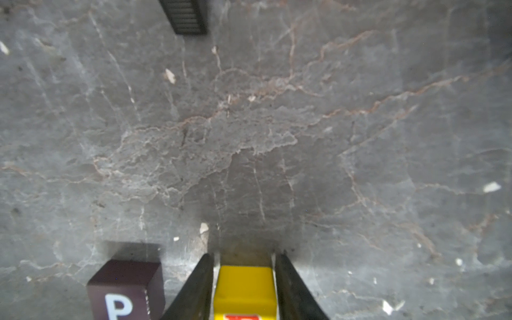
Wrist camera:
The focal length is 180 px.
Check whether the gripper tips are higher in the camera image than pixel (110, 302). Yes.
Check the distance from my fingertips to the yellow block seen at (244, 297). 1.6 cm.
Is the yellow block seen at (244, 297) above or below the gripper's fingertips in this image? Below.
